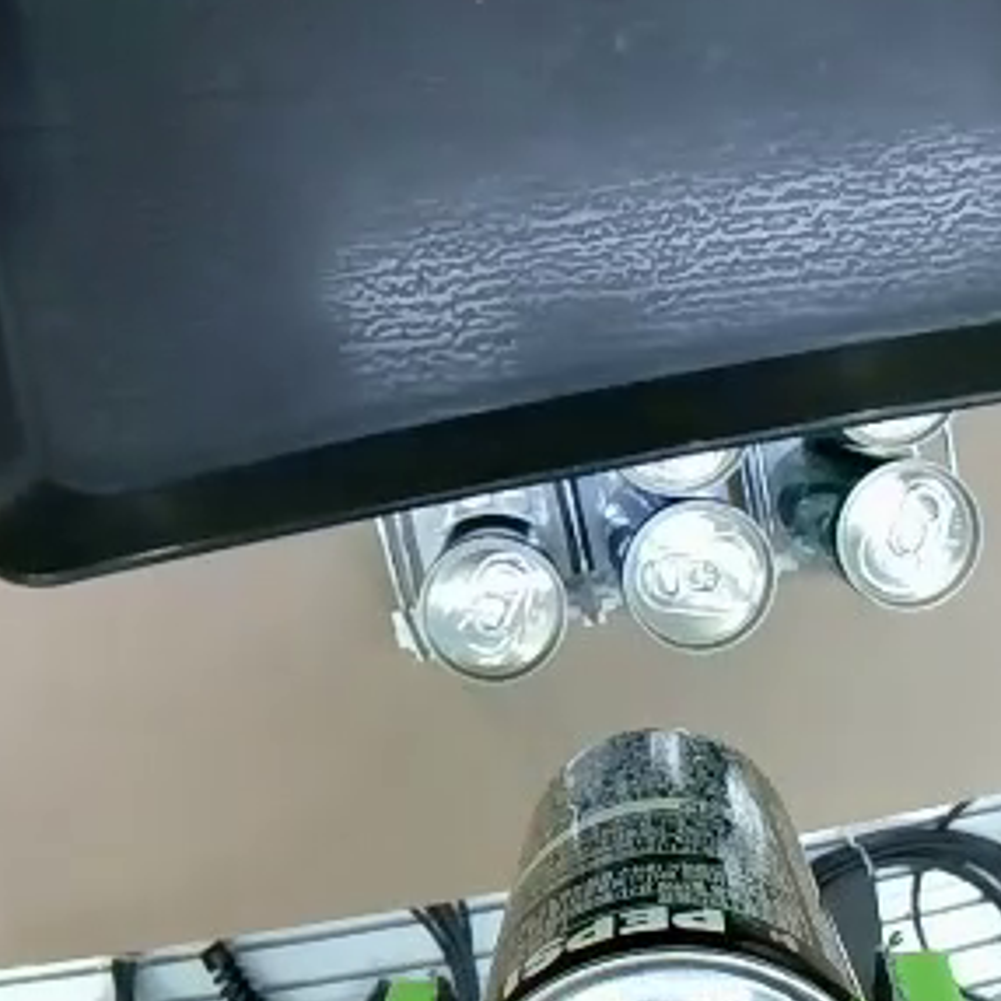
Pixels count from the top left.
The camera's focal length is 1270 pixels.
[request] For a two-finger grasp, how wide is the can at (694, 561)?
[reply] 5 centimetres.
